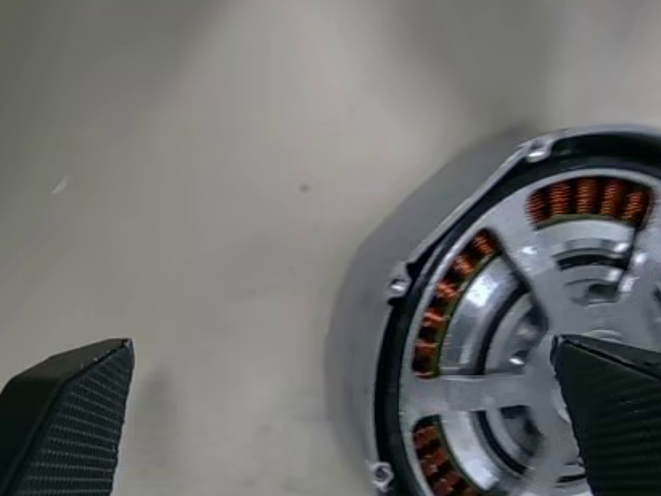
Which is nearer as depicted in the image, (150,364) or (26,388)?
(26,388)

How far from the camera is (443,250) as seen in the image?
11.6 cm

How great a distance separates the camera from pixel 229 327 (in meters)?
0.128

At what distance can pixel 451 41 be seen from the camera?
0.138 m

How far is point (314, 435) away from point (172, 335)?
39 mm

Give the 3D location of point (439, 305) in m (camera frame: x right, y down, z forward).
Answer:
(0.020, 0.011, 0.117)

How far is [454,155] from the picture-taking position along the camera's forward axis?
5.55 inches

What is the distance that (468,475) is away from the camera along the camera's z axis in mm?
121

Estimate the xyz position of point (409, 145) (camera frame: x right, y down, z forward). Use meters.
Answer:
(0.016, -0.021, 0.138)

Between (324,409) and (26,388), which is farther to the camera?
(324,409)

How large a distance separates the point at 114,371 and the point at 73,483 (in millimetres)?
22

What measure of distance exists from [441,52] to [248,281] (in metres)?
0.062

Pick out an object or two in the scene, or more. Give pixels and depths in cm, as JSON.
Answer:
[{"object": "motor housing", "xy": [586, 198], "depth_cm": 12.2}]

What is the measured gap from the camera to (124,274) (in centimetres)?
12.1

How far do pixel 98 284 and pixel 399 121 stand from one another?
7.0 centimetres

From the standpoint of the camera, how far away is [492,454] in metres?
0.122

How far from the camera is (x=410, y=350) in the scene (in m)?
0.115
